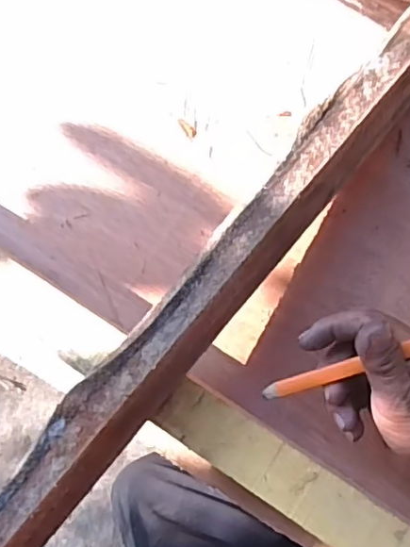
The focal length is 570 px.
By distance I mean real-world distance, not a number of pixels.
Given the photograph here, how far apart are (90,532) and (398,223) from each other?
1.868 feet

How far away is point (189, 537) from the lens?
51.5cm

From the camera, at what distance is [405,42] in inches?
16.49

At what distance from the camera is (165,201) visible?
51.2 centimetres

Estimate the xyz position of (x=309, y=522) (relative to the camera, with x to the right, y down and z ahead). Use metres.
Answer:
(0.072, 0.174, 0.366)

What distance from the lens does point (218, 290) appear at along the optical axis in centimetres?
37.8

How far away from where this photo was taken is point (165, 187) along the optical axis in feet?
1.694

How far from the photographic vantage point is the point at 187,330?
1.228 feet

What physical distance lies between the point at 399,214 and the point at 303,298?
4.08 inches

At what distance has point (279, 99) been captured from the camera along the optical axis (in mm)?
512

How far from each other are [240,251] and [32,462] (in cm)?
18.7

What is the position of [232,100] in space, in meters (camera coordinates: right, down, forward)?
(0.029, -0.142, 0.527)

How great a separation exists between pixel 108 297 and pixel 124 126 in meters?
0.151

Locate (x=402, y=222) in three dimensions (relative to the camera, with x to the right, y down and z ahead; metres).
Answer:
(0.162, -0.041, 0.459)

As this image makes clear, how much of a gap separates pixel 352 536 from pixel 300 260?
22.3cm

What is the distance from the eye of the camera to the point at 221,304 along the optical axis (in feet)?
1.277

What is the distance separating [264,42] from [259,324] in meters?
0.256

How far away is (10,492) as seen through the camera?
355mm
